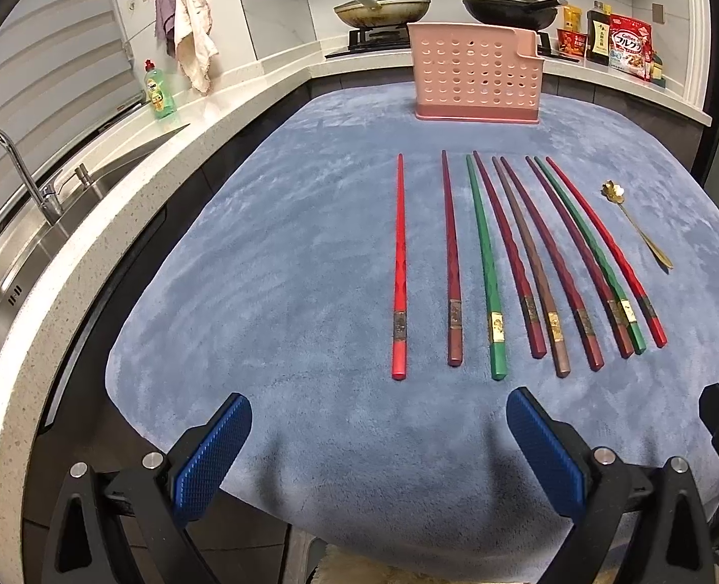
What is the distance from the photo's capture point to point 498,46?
0.28 metres

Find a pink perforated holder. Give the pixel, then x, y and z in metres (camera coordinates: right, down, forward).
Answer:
[477,73], at (0.149, -0.289, 0.314)

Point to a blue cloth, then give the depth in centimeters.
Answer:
(299,256), 23.2 centimeters

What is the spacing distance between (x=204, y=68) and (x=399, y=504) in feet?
3.35

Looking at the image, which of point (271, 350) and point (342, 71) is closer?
point (271, 350)

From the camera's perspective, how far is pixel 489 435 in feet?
0.43

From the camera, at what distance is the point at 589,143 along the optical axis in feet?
1.01

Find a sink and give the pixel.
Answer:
[25, 281]

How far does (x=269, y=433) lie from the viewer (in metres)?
0.15

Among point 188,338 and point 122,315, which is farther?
point 122,315

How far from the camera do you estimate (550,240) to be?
0.20 m

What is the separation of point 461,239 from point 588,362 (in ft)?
0.40

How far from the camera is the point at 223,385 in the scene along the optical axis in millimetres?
173

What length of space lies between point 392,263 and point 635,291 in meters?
0.18

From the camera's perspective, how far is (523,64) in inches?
11.42

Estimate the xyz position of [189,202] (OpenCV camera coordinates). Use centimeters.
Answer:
(-23.7, -12.5, 37.5)

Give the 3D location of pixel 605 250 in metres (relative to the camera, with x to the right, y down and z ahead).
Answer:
(0.194, -0.035, 0.189)

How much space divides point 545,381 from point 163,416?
0.765 feet

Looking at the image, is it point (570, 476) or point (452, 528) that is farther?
point (452, 528)

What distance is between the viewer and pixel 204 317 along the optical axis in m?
0.21
